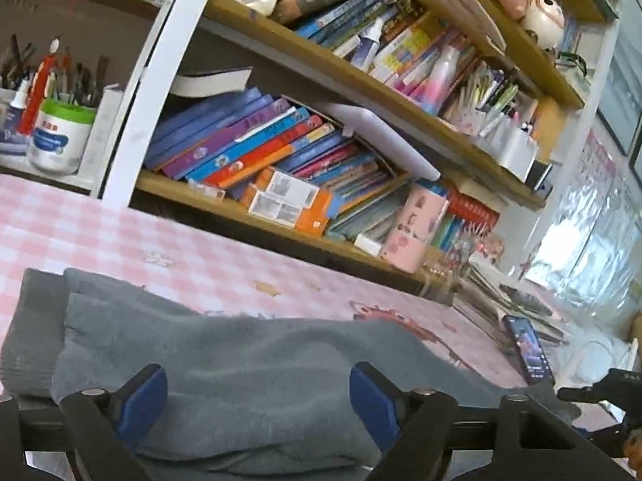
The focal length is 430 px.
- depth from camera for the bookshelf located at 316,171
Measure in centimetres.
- 73.9cm
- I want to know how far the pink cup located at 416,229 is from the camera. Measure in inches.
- 30.1in
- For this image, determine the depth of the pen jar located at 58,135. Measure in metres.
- 0.551m
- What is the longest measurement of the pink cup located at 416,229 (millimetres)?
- 162mm
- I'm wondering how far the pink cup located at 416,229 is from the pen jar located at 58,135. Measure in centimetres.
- 64.1cm
